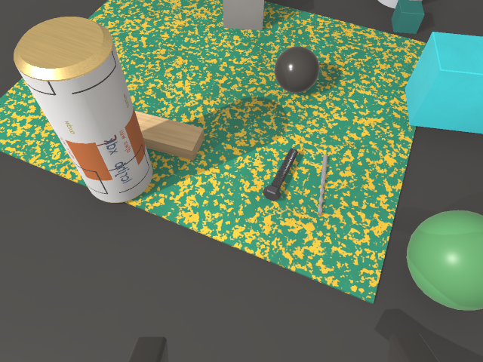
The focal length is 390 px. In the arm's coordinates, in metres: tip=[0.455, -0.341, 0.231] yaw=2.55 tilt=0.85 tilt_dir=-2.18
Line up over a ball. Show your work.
Ball: at (449, 259)
Spot straight below the gripper: below the picture
Gap right in the picture: about 0.114 m
Gap up in the picture: about 0.065 m
Picture right, in the arm's axes = (cos(yaw), sin(yaw)) = (cos(2.55), sin(2.55)) = (-0.830, 0.558)
Picture up, in the arm's axes = (-sin(yaw), cos(yaw)) = (-0.558, -0.830)
Move = gap right * picture right + gap up * picture up = 0.114 * (-0.830, 0.558) + 0.065 * (-0.558, -0.830) = (-0.131, 0.010) m
Goal = tip + move = (0.455, -0.341) + (-0.131, 0.010) = (0.324, -0.331) m
Length of the move = sqrt((-0.131)^2 + 0.010^2) = 0.131 m
Already lined up (within 0.02 m)? 0.131 >= 0.02, so no
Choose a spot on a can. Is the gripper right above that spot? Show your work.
Can: at (87, 103)
Spot straight below the gripper: below the picture
Gap right in the picture: about -0.097 m
Gap up in the picture: about 0.135 m
Picture right, in the arm's axes = (cos(yaw), sin(yaw)) = (cos(2.55), sin(2.55)) = (-0.830, 0.558)
Picture up, in the arm's axes = (-sin(yaw), cos(yaw)) = (-0.558, -0.830)
Move = gap right * picture right + gap up * picture up = -0.097 * (-0.830, 0.558) + 0.135 * (-0.558, -0.830) = (0.005, -0.166) m
Goal = tip + move = (0.455, -0.341) + (0.005, -0.166) = (0.460, -0.507) m
Length of the move = sqrt(0.005^2 + (-0.166)^2) = 0.166 m
Lined up (within 0.02 m)? 0.166 >= 0.02, so no
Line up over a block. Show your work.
Block: at (170, 136)
Spot straight below the gripper: below the picture
Gap right in the picture: about -0.069 m
Gap up in the picture: about 0.193 m
Picture right, in the arm's axes = (cos(yaw), sin(yaw)) = (cos(2.55), sin(2.55)) = (-0.830, 0.558)
Picture up, in the arm's axes = (-sin(yaw), cos(yaw)) = (-0.558, -0.830)
Move = gap right * picture right + gap up * picture up = -0.069 * (-0.830, 0.558) + 0.193 * (-0.558, -0.830) = (-0.050, -0.199) m
Goal = tip + move = (0.455, -0.341) + (-0.050, -0.199) = (0.405, -0.540) m
Length of the move = sqrt((-0.050)^2 + (-0.199)^2) = 0.205 m
Already lined up (within 0.02 m)? 0.205 >= 0.02, so no
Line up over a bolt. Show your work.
Bolt: at (280, 176)
Spot straight below the gripper: below the picture
Gap right in the picture: about 0.024 m
Gap up in the picture: about 0.153 m
Picture right, in the arm's axes = (cos(yaw), sin(yaw)) = (cos(2.55), sin(2.55)) = (-0.830, 0.558)
Picture up, in the arm's axes = (-sin(yaw), cos(yaw)) = (-0.558, -0.830)
Move = gap right * picture right + gap up * picture up = 0.024 * (-0.830, 0.558) + 0.153 * (-0.558, -0.830) = (-0.105, -0.114) m
Goal = tip + move = (0.455, -0.341) + (-0.105, -0.114) = (0.350, -0.455) m
Length of the move = sqrt((-0.105)^2 + (-0.114)^2) = 0.155 m
Already lined up (within 0.02 m)? 0.155 >= 0.02, so no
